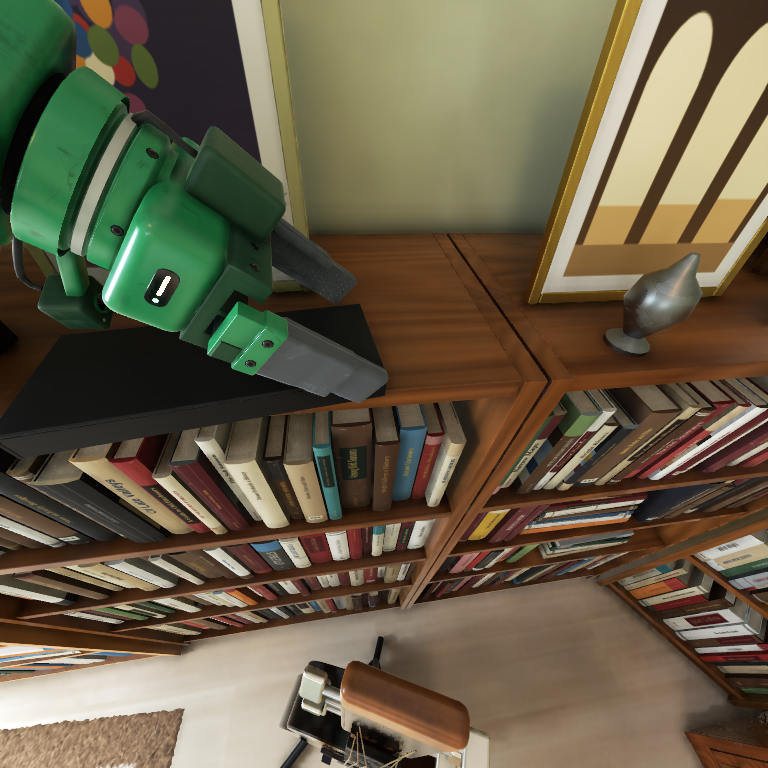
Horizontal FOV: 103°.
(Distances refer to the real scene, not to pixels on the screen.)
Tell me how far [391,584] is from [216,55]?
3.231ft

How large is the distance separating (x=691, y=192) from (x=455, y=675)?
4.567 ft

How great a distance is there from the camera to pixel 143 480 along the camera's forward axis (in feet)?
0.963

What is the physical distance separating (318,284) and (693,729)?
1.734 metres

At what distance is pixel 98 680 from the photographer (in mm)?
989

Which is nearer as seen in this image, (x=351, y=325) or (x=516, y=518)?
(x=351, y=325)

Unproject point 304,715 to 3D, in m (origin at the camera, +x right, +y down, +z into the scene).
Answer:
(-0.150, 0.625, 0.571)

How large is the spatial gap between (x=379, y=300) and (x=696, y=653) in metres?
1.656

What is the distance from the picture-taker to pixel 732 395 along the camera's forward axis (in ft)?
1.207

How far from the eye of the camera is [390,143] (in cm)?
35.9

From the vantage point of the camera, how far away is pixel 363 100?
0.328m

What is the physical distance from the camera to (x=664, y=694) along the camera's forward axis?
3.353 feet

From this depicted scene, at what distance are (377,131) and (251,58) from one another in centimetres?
17.7

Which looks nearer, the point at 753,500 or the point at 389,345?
the point at 389,345

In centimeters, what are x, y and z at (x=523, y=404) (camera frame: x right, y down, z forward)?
(11.8, 1.7, 25.7)

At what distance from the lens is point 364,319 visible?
0.809 ft

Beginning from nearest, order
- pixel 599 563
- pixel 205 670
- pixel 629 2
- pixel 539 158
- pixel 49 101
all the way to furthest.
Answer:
pixel 49 101 → pixel 629 2 → pixel 539 158 → pixel 205 670 → pixel 599 563

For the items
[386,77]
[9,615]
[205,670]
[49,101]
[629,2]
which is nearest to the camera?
[49,101]

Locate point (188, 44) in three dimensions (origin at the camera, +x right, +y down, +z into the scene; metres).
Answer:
(-0.129, -0.225, 0.201)

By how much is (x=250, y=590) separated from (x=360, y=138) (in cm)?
91.6

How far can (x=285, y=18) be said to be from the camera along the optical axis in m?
0.281

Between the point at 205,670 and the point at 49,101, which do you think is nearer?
the point at 49,101

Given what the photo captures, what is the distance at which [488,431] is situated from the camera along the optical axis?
0.998 feet
